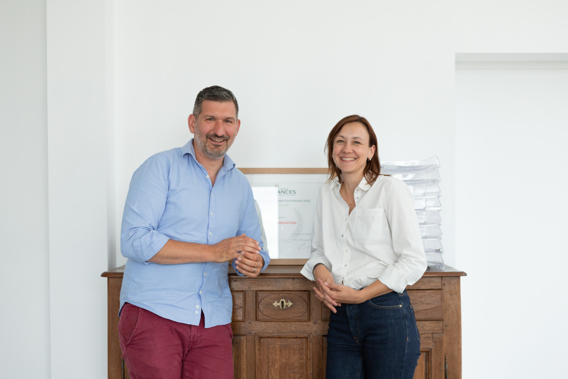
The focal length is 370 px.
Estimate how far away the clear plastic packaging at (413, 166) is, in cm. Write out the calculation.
Endpoints: (380, 169), (439, 162)
True size ≈ 34.8 cm
Size in the image = sqrt((439 - 380)^2 + (169 - 162)^2) = 59 px
Depth = focal length * true size / size in the image = 370 * 34.8 / 59 = 218.2 cm
